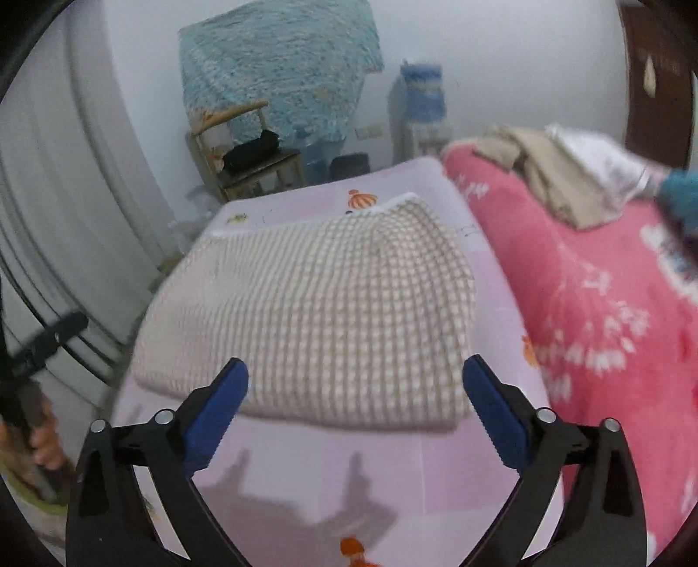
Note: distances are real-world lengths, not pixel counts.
> Say how far pixel (474, 343) is from pixel (154, 189).
67.6 inches
> Give the depth of pixel (474, 343) relative to the camera.
9.6 inches
> Tell me how far into the scene pixel (154, 189) sits, measured from the camera.
45.0 inches
> If I'm looking through this camera, how far away is pixel (534, 483)?
1.6 inches
> Pixel (434, 254): more than 9 inches from the lens or not? (yes/no)
Yes
